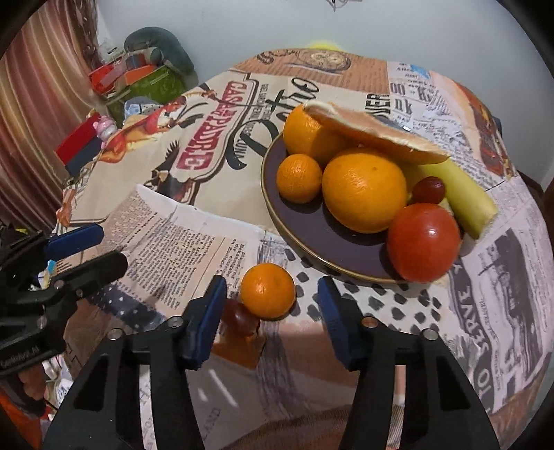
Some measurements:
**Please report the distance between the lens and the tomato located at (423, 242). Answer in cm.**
9.3 cm

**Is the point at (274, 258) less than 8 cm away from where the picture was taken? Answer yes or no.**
No

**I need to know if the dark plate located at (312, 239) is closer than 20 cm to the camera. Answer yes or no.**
Yes

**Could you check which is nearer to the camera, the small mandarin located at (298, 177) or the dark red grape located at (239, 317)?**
The dark red grape

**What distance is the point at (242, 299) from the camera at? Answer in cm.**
12.2 cm

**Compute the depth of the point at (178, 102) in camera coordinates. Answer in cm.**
28.7 cm

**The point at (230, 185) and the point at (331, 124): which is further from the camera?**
The point at (230, 185)

